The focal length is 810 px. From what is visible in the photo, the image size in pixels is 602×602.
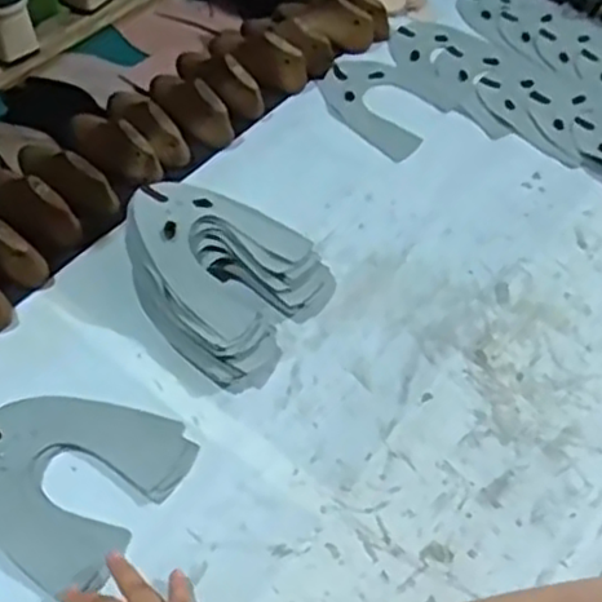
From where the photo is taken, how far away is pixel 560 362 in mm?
794

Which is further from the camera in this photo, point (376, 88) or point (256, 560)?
point (376, 88)

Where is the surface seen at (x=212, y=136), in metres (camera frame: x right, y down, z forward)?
(-0.102, -0.191, 0.943)

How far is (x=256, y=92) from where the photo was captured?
947 mm

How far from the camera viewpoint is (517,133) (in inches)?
38.59

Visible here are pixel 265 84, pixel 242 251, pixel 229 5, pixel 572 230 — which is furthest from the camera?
pixel 229 5

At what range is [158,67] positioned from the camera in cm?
120.2

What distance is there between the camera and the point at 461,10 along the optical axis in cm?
113.8

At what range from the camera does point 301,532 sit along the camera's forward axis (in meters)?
0.667

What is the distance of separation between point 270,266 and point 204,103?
245 mm

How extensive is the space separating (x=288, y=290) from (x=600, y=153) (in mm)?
446

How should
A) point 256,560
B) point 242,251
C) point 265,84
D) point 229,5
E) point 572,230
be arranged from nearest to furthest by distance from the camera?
point 256,560
point 242,251
point 572,230
point 265,84
point 229,5

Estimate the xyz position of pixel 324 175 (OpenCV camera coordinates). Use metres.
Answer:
(0.027, -0.145, 0.934)

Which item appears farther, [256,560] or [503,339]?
[503,339]

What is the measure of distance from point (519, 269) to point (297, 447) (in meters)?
0.318

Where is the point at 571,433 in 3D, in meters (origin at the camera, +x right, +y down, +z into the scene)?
(0.249, 0.122, 0.745)

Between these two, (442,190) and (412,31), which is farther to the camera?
(412,31)

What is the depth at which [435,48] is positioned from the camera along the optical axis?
107.8 centimetres

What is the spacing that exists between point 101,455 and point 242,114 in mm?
449

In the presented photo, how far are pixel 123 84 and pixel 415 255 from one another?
0.552 meters

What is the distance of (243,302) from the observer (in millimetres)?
771

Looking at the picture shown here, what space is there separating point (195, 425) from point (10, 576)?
192 mm

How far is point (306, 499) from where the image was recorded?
686mm
